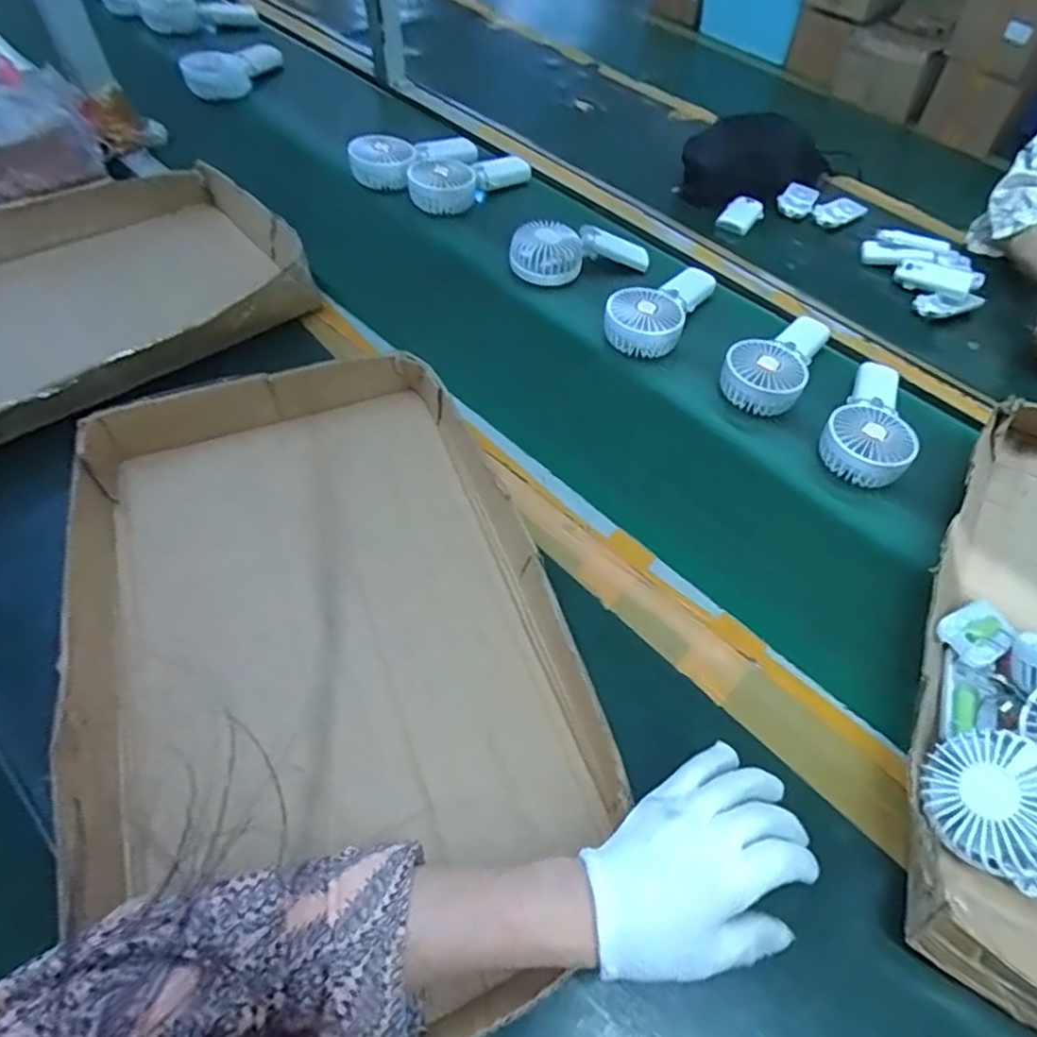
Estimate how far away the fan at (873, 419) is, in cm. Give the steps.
Opposite edges: (869, 361), (869, 489)
Real size ~ 13.7 cm
Apparent size = 489 - 361 = 128 px
Focal length ~ 650 px
Distance = focal length * real size / apparent size = 650 * 13.7 / 128 = 69.6 cm
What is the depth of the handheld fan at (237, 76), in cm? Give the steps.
Opposite edges: (182, 77), (283, 64)
Real size ~ 17.7 cm
Apparent size = sqrt((283 - 182)**2 + (77 - 64)**2) = 102 px
Distance = focal length * real size / apparent size = 650 * 17.7 / 102 = 112.8 cm
